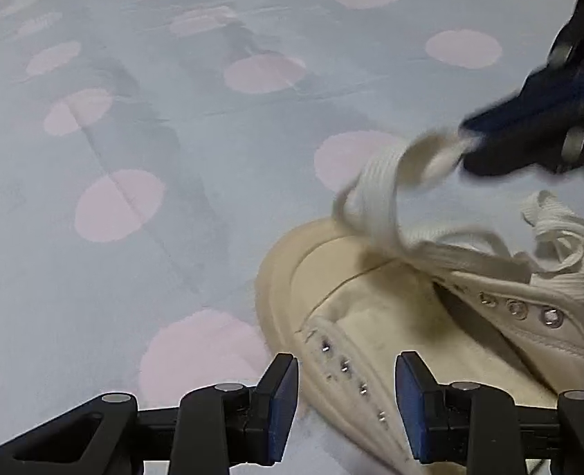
How far away from the viewer does the surface at x=29, y=394 sit?
(A) 49.8 centimetres
(B) 28.0 centimetres
-> B
If I'm looking through this camera, how far away is the surface at x=433, y=42?
(A) 15.0 centimetres
(B) 45.4 centimetres
(C) 79.0 centimetres
(D) 26.1 centimetres
-> B
closer one? the surface at x=196, y=158 / the surface at x=227, y=351
(A) the surface at x=196, y=158
(B) the surface at x=227, y=351
-> B
Could you check which is nearer to the camera, the surface at x=534, y=44 or the surface at x=454, y=439?
(A) the surface at x=454, y=439
(B) the surface at x=534, y=44
-> A
What is the depth value of the surface at x=39, y=83?
(A) 11.8 centimetres
(B) 51.0 centimetres
(C) 106.0 centimetres
(D) 24.5 centimetres
-> B
What's the straight distance from the surface at x=29, y=394 over to the surface at x=39, y=83?
(A) 19.3 centimetres
(B) 10.0 centimetres
(C) 37.0 centimetres
-> C
